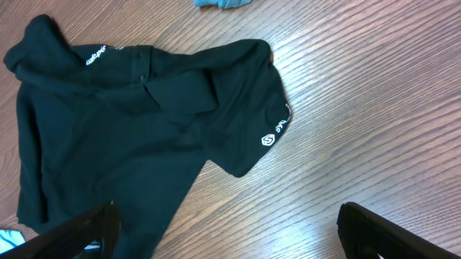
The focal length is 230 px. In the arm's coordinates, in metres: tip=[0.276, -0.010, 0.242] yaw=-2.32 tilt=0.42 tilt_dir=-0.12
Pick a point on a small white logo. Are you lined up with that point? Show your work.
Small white logo: at (268, 139)
Where the gripper would land: (272, 139)
Offset right in the image ≈ -0.006 m
Offset up in the image ≈ 0.000 m
Image right, in the arm's axes = (cos(yaw), sin(yaw)) = (cos(-2.32), sin(-2.32)) = (-0.681, -0.732)
Image up, in the arm's axes = (-sin(yaw), cos(yaw)) = (0.732, -0.681)
Move = offset right × image right + offset up × image up = -0.006 × (-0.681, -0.732) + 0.000 × (0.732, -0.681) = (0.004, 0.004) m
New position = tip + move = (0.276, -0.010) + (0.004, 0.004) = (0.280, -0.006) m
Distance to move = √(0.004² + 0.004²) = 0.006 m
Lined up (within 0.02 m)? 0.006 < 0.02, so yes
